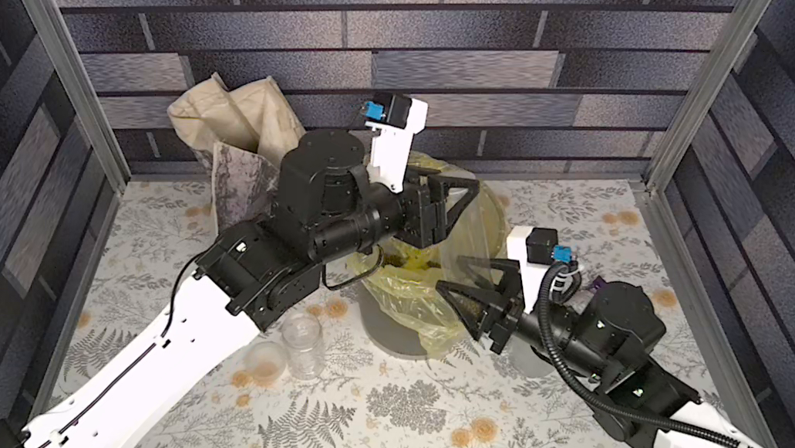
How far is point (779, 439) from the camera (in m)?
0.916
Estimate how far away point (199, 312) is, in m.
0.444
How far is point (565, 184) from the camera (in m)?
1.232
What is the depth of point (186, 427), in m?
0.886
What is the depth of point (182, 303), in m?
0.450
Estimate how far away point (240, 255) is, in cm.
46.4
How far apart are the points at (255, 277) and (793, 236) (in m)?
0.870
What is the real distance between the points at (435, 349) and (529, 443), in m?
0.289
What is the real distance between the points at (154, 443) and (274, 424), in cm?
18.8
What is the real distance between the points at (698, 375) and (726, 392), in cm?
5.5
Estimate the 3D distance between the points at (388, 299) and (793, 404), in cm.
68.3
